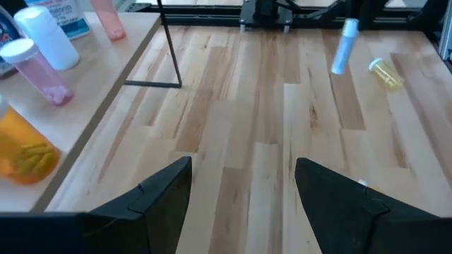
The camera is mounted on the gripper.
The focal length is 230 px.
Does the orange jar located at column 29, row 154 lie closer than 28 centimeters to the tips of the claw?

yes

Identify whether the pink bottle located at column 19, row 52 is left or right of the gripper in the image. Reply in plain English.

From what I can see, left.

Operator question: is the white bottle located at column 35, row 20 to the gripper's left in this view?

yes

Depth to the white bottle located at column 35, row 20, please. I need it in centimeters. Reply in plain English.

Roughly 23.0 centimeters.

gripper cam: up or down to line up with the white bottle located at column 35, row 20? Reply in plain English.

Move up in the image.

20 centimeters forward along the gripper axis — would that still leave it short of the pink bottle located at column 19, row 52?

no

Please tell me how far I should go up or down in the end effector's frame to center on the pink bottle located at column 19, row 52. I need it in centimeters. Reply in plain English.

It's 5.1 centimeters up.

